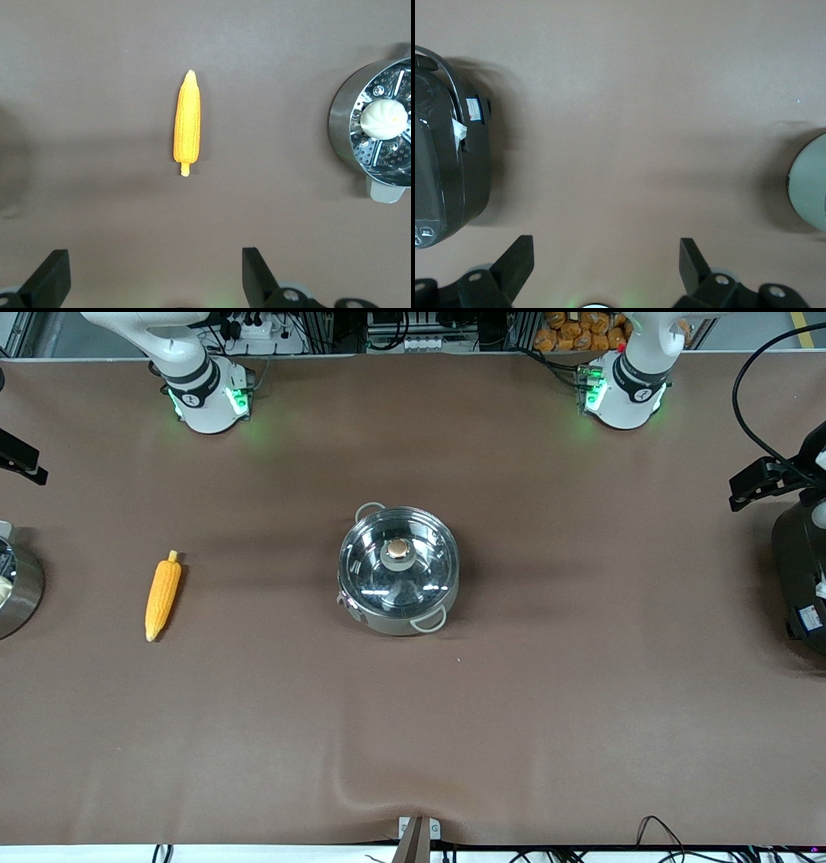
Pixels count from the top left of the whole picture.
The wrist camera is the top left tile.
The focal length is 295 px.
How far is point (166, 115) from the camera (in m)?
0.590
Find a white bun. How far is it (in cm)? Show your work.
Location: (384, 117)
Opposite edges: (383, 99), (383, 139)
Apparent size = 139 - 99 = 40 px
True size ~ 7.8 cm
Distance from the camera = focal length * true size / apparent size = 295 * 7.8 / 40 = 57.5 cm
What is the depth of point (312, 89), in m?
0.568
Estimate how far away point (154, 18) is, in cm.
55.0
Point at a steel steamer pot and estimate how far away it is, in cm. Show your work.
Location: (345, 124)
Opposite edges: (372, 63), (372, 198)
Apparent size = 198 - 63 = 135 px
True size ~ 25.5 cm
Distance from the camera = focal length * true size / apparent size = 295 * 25.5 / 135 = 55.7 cm
